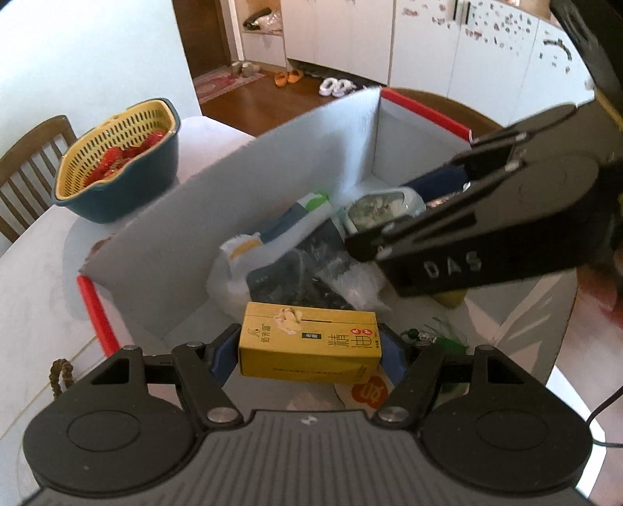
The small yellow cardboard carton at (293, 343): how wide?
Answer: 1.4 in, roughly.
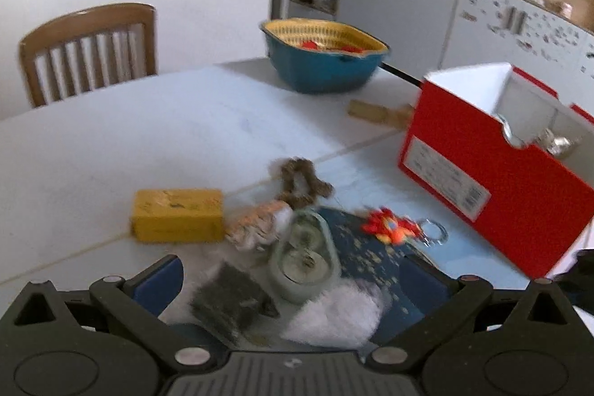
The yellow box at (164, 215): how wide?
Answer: 1.6 in, roughly.
